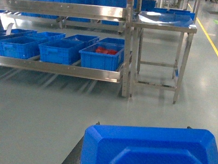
- deeper of the surface at (39, 47) and the surface at (189, 32): The surface at (39, 47).
- viewer distance to the surface at (27, 6): 5.4 feet.
- the surface at (160, 99) range from camera: 6.4 feet.
- the surface at (27, 64) distance from lens: 6.3 feet.
- the surface at (133, 72) depth value: 6.1 feet.
- depth at the surface at (208, 162): 0.2 feet.
- real distance the surface at (208, 162) to the surface at (27, 6): 6.1 feet.
